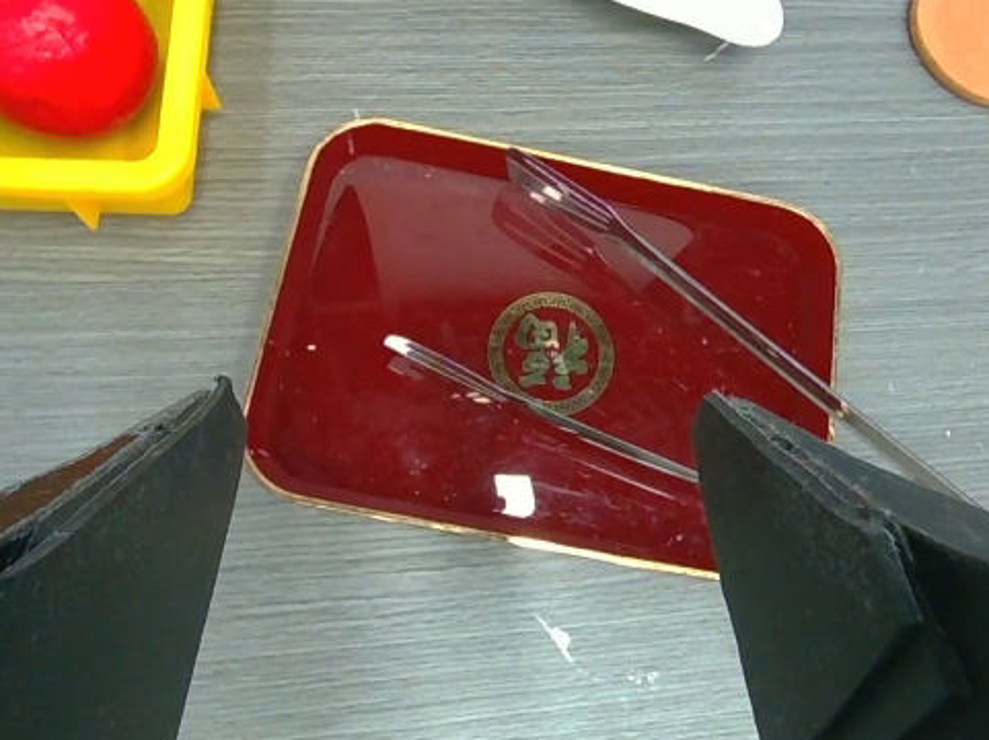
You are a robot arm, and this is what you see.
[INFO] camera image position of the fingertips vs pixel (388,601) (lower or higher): higher
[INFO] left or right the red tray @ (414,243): left
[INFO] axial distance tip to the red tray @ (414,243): 17 cm
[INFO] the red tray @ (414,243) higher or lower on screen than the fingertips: higher
